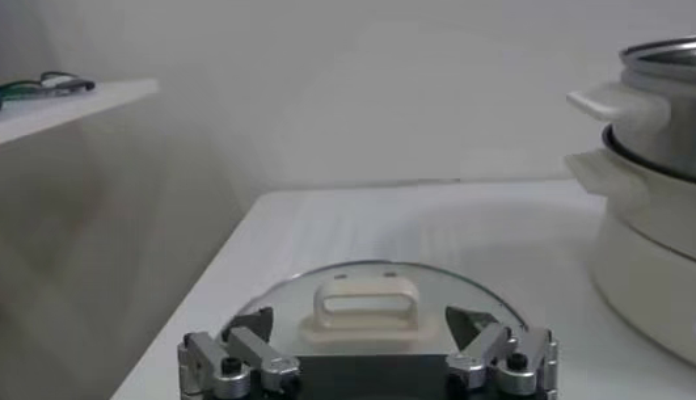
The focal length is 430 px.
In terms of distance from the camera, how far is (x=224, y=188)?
2.521 ft

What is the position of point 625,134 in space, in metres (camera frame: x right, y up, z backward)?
(0.225, 0.053, -0.353)

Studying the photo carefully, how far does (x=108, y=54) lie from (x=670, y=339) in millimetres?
815

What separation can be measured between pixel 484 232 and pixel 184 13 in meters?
0.549

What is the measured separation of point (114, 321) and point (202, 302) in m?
0.595

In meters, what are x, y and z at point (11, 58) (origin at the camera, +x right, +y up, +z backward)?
(-0.569, 0.239, -0.715)

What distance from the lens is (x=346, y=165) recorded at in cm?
73.0

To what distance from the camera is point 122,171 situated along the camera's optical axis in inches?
30.43

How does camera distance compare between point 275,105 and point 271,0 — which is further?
point 275,105

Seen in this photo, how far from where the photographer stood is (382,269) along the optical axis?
0.482 metres

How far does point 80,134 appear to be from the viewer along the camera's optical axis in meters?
0.754

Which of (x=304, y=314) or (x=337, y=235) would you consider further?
(x=337, y=235)

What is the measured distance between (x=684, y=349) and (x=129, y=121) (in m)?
0.795

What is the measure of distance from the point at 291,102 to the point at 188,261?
381 millimetres

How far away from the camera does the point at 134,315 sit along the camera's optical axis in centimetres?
90.0

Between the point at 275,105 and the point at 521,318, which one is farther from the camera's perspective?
the point at 275,105

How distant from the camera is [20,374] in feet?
3.309

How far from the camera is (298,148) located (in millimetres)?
727

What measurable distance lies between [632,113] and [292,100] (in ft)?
1.614

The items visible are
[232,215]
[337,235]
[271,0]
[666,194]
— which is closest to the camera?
[666,194]

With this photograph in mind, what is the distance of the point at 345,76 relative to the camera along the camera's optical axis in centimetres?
67.5

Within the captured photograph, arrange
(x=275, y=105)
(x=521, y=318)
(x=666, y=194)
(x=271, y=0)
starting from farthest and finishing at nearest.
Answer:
1. (x=275, y=105)
2. (x=271, y=0)
3. (x=521, y=318)
4. (x=666, y=194)

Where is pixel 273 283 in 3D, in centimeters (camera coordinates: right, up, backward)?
(-8.4, -9.4, -48.1)
